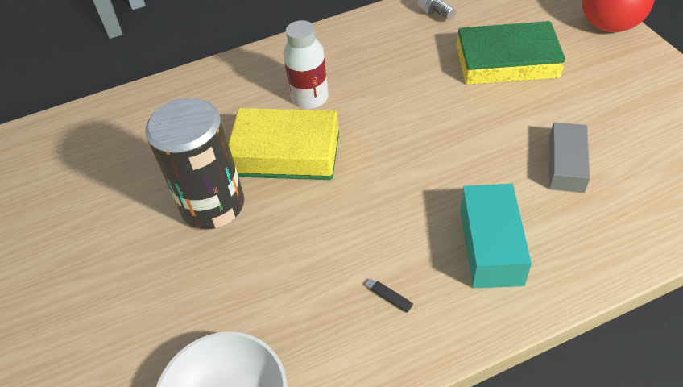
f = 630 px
1. How far is it from the bottle at pixel (305,66) over to the can at pixel (196,162)? Answer in centimetres.
I'd say 19.1 cm.
2. What is the depth value of the block at pixel (569,157)? Answer in centimetres.
Close to 62.6 cm.
3. distance camera the bottle at pixel (305,66)
Answer in centimetres.
Roughly 67.9 cm.
4. Give me the range from the camera to the spot at (553,354). Answer in centimetres.
Maybe 139.5 cm.
